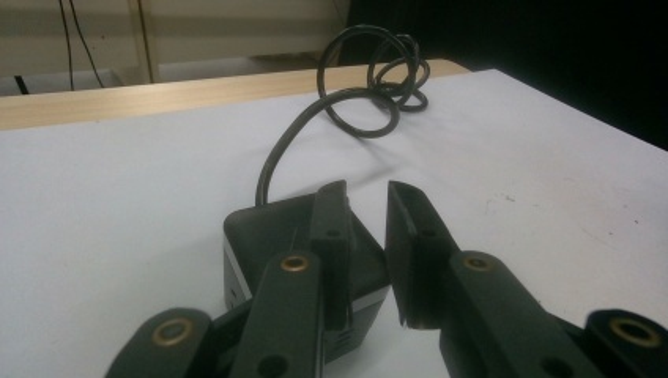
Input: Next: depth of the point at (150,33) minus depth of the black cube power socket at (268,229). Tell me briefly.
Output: 1085 mm behind.
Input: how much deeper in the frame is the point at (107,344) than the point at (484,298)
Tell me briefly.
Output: Around 90 mm, I think.
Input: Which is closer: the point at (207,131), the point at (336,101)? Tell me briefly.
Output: The point at (336,101) sits closer.
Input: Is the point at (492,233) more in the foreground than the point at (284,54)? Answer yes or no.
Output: Yes.
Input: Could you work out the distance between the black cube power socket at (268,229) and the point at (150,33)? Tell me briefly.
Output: ~1387 mm
